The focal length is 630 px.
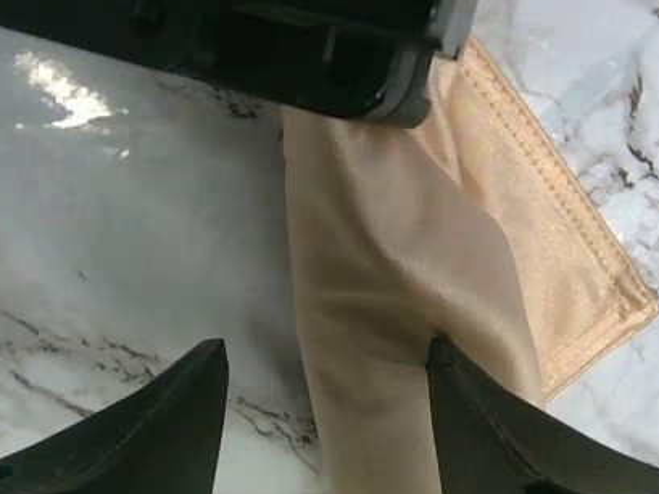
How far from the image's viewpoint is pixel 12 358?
169 mm

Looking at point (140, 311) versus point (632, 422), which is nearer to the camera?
point (140, 311)

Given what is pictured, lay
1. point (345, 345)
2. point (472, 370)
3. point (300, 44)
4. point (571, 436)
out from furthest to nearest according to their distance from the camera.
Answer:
1. point (345, 345)
2. point (472, 370)
3. point (571, 436)
4. point (300, 44)

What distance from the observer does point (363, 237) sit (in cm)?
13.2

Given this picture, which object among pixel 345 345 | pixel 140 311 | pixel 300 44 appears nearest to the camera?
pixel 300 44

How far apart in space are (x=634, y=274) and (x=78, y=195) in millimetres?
150

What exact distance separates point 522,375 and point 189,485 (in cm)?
8.1

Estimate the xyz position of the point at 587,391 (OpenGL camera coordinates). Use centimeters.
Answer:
(7.9, -4.4, -18.8)

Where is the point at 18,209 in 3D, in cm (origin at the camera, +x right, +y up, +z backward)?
(-7.6, 0.9, -15.6)

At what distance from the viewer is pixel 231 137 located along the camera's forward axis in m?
0.155

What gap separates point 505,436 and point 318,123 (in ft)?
0.232

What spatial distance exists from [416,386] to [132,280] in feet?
0.253

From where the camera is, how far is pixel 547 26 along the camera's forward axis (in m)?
0.152

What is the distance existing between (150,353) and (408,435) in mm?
73

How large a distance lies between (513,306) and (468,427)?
0.055 meters

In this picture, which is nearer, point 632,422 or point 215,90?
point 215,90

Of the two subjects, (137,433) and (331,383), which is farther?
(331,383)

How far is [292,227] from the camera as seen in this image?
141 millimetres

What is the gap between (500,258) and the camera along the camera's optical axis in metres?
0.148

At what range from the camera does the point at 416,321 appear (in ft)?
0.460

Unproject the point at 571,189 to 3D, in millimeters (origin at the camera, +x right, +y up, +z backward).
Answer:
(64, 15, -166)

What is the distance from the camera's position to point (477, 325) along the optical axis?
14.2 cm

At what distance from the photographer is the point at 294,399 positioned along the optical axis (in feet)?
0.592
